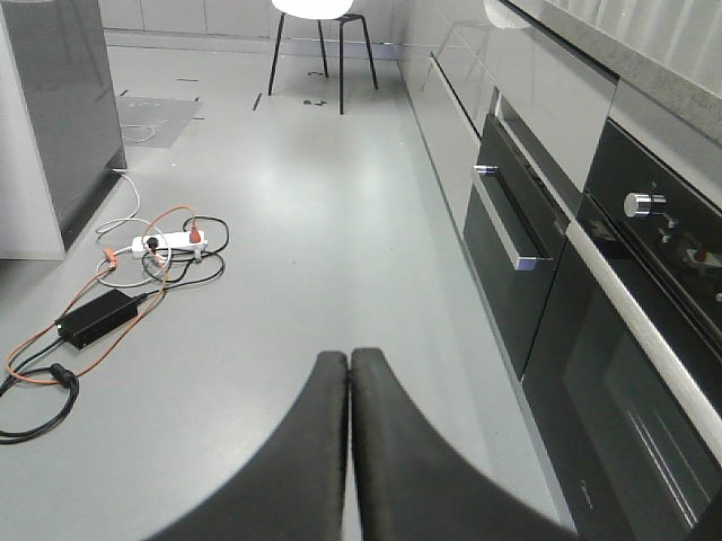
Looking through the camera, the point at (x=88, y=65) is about 181 centimeters away.
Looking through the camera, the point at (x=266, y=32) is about 366 centimeters away.
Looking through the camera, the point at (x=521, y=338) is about 123 centimeters away.
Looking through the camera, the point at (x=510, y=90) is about 130 centimeters away.
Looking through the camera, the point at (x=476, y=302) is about 162 centimeters away.
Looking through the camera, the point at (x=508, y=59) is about 132 centimeters away.
